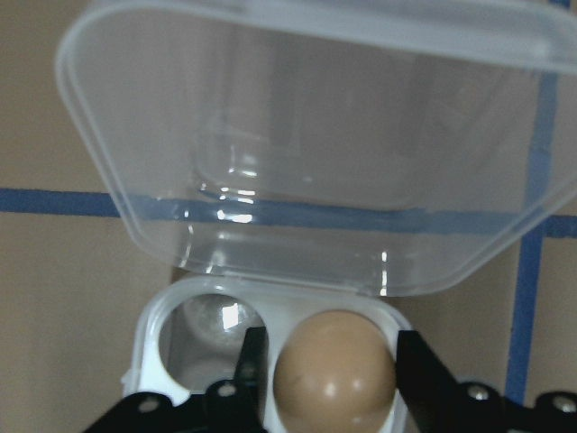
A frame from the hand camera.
depth to the spot at pixel 241,44: 16.9 centimeters
camera-to-spot at pixel 332,323 distance: 14.1 centimeters
the spot at pixel 367,216 distance to camera: 18.3 centimeters
